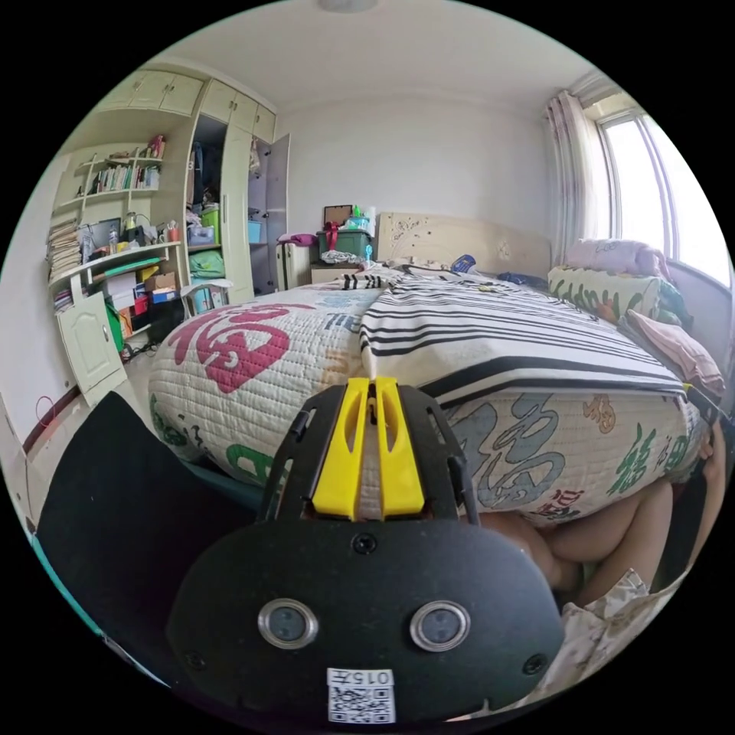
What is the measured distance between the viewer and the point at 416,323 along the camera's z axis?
0.307 metres

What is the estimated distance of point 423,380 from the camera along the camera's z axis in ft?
0.710

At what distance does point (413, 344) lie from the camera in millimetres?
268

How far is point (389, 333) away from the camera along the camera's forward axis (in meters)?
0.299
